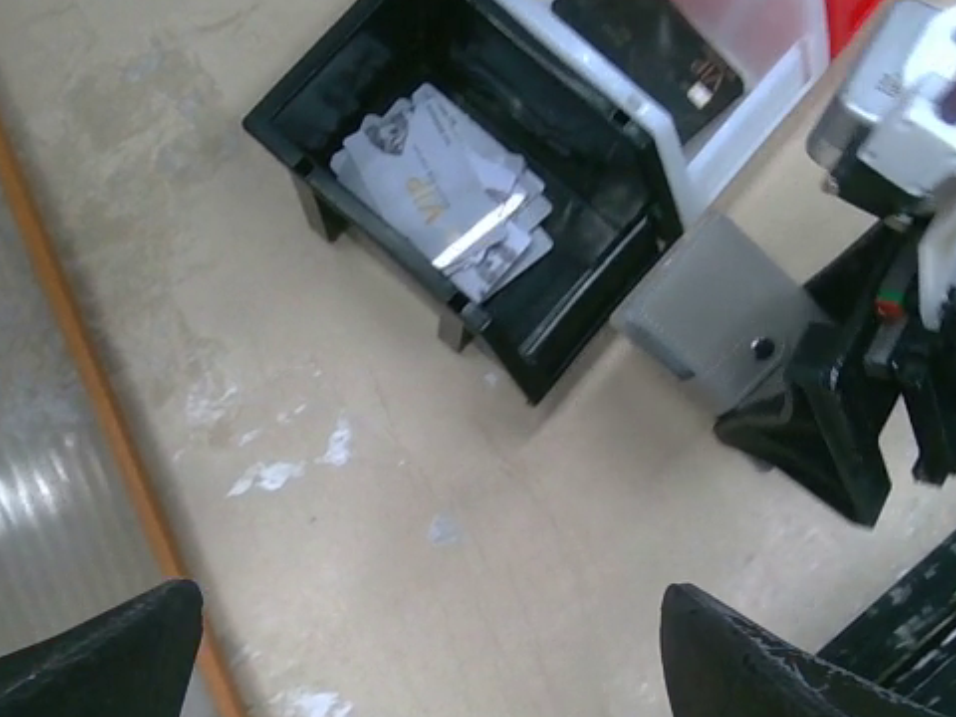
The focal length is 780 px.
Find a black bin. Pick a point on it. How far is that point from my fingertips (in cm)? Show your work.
Where the fingertips would meet: pixel (431, 601), depth ≈ 14.8 cm
Black bin: pixel (405, 36), depth ≈ 38.5 cm
Ahead = object depth − fingertip depth = 38.5 − 14.8 = 23.7 cm
Right of the fingertips ≈ -2.6 cm
Down from the fingertips ≈ -24.2 cm
Total distance = √(ahead² + right² + down²) = √(23.7² + (-2.6)² + (-24.2)²) = 34.0 cm
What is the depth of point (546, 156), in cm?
41.1
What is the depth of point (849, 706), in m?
0.087
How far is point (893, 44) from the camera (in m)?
0.193
